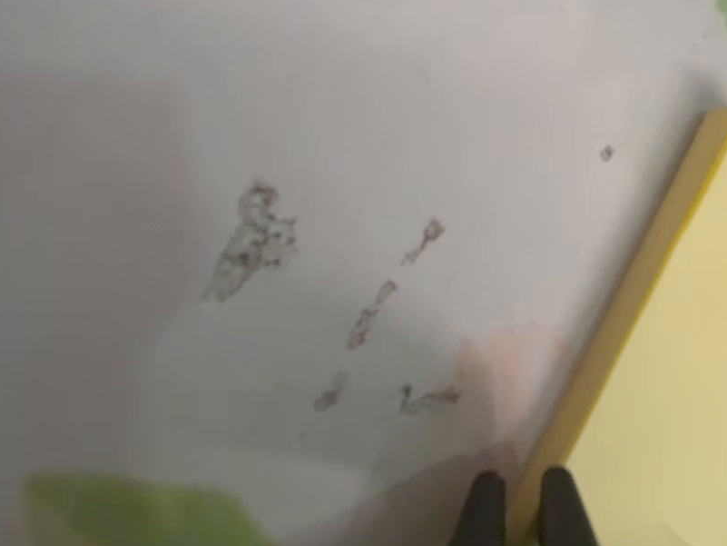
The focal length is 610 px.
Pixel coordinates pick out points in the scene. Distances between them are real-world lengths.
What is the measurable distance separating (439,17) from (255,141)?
0.032 meters

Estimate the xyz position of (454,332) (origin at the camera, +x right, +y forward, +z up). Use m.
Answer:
(0.015, 0.100, -0.009)

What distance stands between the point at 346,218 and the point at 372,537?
0.045m

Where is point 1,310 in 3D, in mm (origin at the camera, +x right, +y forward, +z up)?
(-40, 86, -3)

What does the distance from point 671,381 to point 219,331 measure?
7.2cm

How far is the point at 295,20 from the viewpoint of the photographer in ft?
0.287

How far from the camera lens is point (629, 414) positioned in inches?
3.94

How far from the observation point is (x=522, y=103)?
3.81 inches

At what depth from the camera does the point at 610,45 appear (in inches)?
3.89

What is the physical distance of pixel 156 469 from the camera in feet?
0.306

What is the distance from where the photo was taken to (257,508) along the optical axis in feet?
0.318

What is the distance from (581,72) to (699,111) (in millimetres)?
29

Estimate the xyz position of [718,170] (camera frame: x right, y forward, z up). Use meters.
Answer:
(0.063, 0.097, 0.016)

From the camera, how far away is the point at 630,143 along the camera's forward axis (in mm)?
103

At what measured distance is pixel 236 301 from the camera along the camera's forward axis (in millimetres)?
92

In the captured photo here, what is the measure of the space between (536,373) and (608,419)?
0.014 meters

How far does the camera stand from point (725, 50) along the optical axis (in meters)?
0.105
